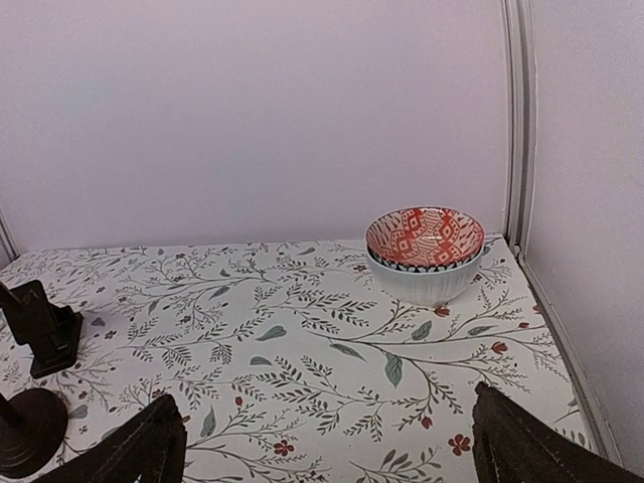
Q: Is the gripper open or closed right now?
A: It's open.
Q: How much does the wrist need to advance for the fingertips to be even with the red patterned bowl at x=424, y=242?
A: 27.6 cm.
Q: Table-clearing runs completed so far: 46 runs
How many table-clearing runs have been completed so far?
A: 46 runs.
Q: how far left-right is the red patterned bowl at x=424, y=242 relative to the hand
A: 11.3 cm to the right.
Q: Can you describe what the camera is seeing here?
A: A table covered in a white cloth with a leafy vine and berry print stands against a pale wall. Toward the back right, a bowl with a red patterned inside sits nested in a white bowl. Two black gripper fingers show at the bottom, and some black objects sit at the left edge.
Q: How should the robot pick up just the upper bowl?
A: Grip its rim gently and lift straight up.
